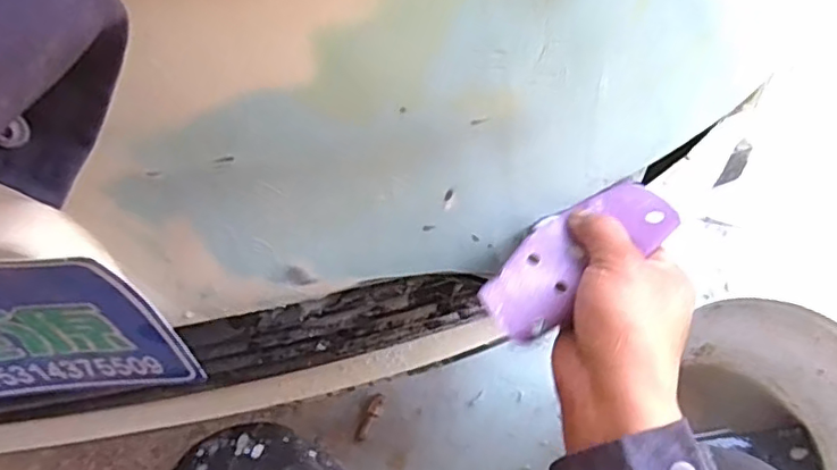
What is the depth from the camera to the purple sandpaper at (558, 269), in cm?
40.9
